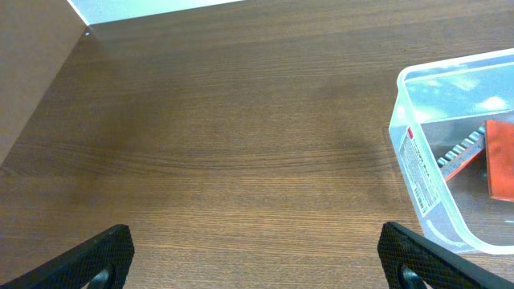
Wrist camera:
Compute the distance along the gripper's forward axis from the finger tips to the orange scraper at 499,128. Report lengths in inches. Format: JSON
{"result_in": 8.0}
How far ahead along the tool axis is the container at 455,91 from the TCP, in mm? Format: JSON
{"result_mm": 224}
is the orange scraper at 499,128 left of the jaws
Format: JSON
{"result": false}
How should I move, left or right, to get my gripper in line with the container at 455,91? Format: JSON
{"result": "right"}
